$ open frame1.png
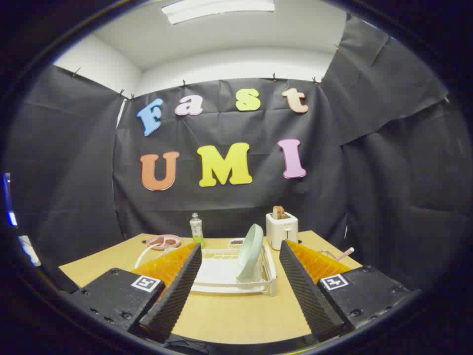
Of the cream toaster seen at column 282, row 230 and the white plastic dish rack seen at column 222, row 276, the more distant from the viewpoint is the cream toaster.
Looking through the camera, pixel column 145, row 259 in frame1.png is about 482 millimetres away.
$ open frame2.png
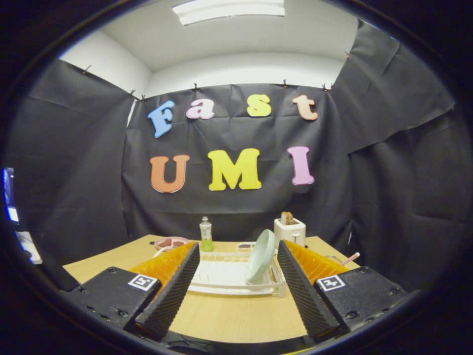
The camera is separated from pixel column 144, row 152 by 1116 millimetres.
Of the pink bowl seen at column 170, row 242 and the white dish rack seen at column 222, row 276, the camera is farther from the pink bowl.
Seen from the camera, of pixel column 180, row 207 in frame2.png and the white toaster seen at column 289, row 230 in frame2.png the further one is pixel column 180, row 207 in frame2.png.
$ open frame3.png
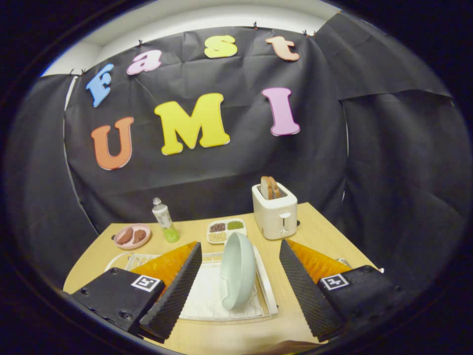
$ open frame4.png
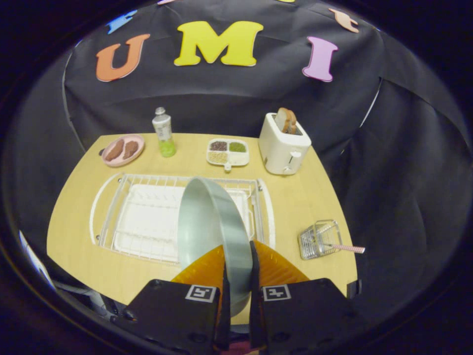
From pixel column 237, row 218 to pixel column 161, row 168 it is 507 millimetres.
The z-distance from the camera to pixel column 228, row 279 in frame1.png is 391 millimetres.
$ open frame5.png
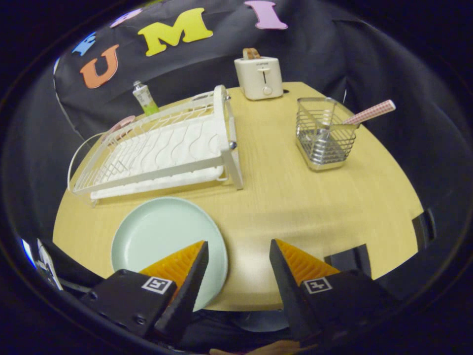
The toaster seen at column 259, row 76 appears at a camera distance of 379 millimetres.
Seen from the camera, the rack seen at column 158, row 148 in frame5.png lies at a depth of 360 millimetres.
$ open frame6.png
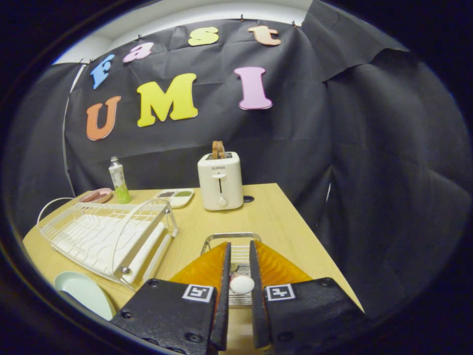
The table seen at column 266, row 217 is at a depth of 418 millimetres.
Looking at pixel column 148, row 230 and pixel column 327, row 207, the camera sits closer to pixel column 148, row 230.
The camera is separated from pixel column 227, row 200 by 456 millimetres.
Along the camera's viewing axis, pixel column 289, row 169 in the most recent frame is 843 millimetres out.
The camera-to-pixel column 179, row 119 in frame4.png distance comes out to 719 millimetres.
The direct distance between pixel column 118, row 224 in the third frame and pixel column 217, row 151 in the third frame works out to 793 millimetres.
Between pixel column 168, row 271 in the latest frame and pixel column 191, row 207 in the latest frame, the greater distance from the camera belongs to pixel column 191, row 207 in the latest frame.
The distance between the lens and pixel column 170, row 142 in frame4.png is 545 millimetres.
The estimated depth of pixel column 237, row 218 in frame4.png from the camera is 124 millimetres.
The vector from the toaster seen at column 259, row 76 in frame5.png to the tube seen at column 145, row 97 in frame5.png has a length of 419 millimetres.
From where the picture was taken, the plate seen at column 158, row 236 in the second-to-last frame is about 193 millimetres away.
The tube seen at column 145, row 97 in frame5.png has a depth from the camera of 451 millimetres.
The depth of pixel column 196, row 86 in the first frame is 1129 millimetres.
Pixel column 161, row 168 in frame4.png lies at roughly 540 millimetres from the camera.
